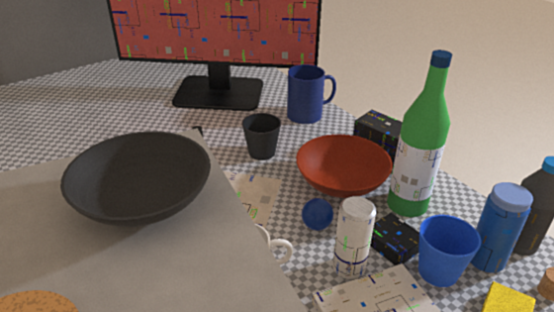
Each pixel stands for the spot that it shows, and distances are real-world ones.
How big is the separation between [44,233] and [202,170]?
14.6 centimetres

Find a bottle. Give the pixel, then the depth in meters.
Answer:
(421,143), 0.761 meters

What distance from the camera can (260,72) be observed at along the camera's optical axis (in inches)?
52.76

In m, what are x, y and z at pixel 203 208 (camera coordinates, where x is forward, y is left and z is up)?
(0.431, 0.068, -0.049)

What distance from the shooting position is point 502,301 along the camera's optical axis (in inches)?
26.42

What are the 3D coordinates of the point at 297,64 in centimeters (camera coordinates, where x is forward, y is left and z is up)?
(116.4, -5.0, 22.5)

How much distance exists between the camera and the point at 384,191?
913mm

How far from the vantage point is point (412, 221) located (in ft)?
2.773

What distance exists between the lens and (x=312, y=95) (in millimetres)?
1073

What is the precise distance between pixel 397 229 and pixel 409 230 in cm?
2.0

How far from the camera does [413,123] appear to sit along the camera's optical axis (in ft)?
2.482

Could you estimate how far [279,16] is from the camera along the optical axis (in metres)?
1.098

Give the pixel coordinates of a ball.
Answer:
[317,214]

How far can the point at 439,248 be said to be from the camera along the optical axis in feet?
2.495

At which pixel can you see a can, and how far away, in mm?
(353, 237), 676 mm
